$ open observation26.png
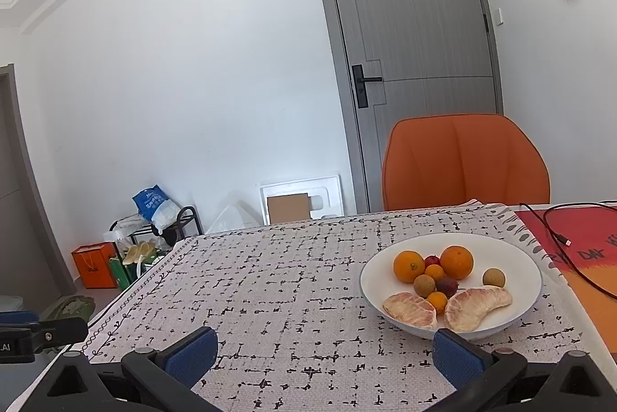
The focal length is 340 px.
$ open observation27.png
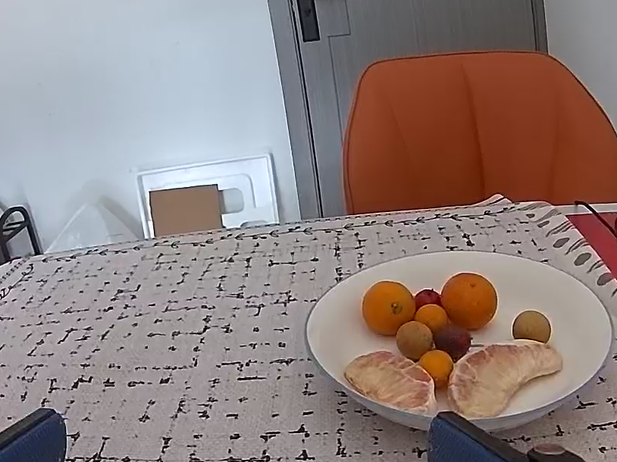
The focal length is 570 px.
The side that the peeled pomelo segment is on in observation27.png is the right.
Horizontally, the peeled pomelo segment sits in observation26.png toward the right.
